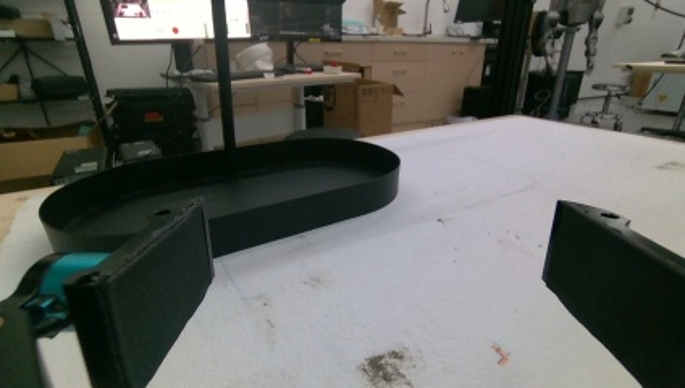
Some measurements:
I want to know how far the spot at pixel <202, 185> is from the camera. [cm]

35.8 centimetres, roughly.

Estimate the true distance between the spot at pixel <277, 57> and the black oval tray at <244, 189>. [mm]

That's roughly 1922 millimetres.

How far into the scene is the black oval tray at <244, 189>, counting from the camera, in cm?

35.2 centimetres, roughly.

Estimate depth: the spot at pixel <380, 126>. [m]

Estimated at 2.619 metres.

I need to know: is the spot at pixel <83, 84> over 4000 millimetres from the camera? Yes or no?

No

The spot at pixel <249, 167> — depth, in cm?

Roughly 39.1 centimetres.

